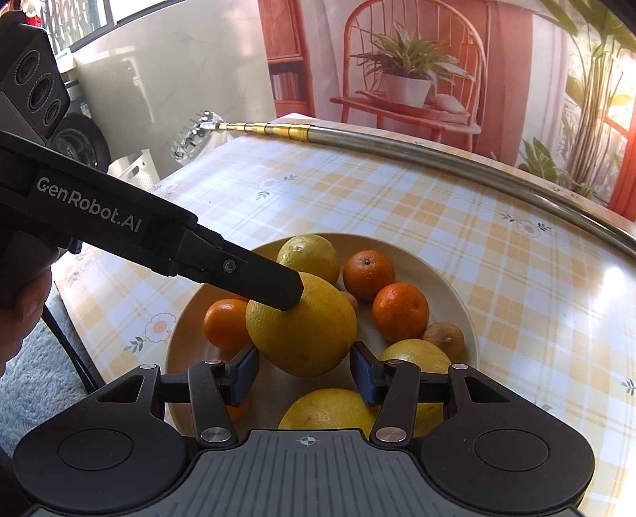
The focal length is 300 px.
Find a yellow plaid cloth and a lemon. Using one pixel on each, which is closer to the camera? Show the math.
Yellow plaid cloth: at (548, 295), depth ≈ 20.1 cm
Lemon: at (305, 340), depth ≈ 12.3 cm
Compare the depths: 12.3 < 20.1
Closer to the camera: lemon
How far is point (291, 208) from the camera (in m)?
0.32
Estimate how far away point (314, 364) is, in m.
0.13
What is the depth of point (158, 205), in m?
0.07
